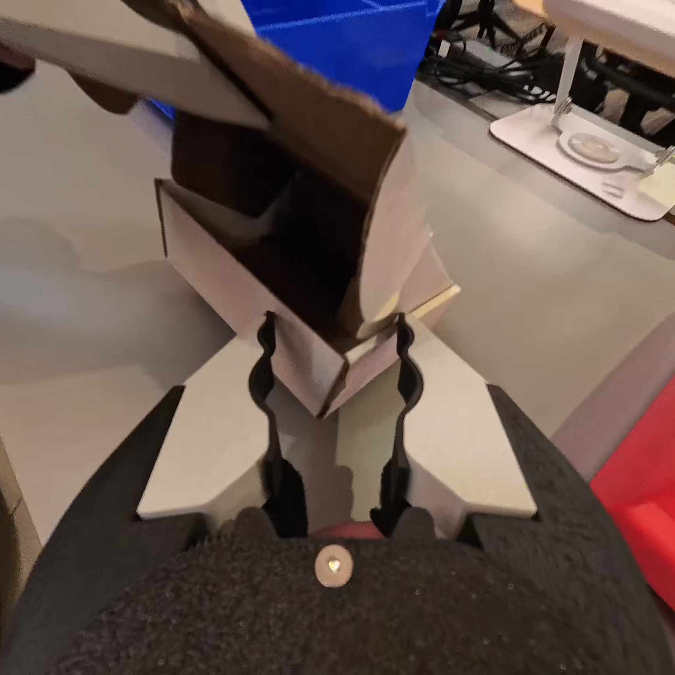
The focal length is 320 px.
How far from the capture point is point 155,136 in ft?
1.099

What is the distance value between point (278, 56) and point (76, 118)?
1.330 feet

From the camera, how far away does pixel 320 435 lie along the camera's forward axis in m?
0.186

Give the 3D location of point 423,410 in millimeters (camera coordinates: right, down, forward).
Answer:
(22, 19, 82)

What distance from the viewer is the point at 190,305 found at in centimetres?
22.8

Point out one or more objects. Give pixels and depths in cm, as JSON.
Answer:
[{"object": "blue bin", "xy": [342, 30], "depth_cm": 28.9}, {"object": "white stand", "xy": [575, 161], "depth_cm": 39.5}]

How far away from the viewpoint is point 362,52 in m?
0.321

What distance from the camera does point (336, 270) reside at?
0.149 meters

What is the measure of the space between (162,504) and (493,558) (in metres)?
0.060

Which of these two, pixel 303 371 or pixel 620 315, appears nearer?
pixel 303 371

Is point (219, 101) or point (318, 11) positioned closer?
point (219, 101)

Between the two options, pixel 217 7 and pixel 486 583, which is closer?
pixel 486 583

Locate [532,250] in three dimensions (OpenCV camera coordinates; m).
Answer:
(0.183, -0.080, 0.300)

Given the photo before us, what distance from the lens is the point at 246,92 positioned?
0.099 meters

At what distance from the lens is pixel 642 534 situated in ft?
0.419

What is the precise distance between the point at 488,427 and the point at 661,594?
0.496ft

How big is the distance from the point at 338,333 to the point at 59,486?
163mm

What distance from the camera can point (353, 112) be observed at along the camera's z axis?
0.068 m
